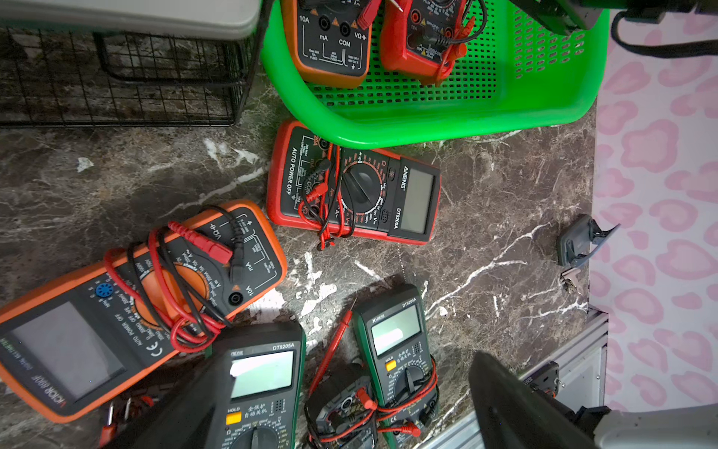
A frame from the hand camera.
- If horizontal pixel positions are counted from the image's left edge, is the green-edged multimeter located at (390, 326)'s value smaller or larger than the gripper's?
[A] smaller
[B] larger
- B
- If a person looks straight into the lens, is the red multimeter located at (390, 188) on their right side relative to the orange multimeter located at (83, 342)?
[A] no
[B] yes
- A
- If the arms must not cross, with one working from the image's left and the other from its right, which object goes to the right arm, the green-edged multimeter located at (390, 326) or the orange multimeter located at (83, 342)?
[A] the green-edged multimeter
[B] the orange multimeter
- A
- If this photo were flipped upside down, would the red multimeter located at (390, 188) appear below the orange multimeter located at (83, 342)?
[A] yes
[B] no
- A
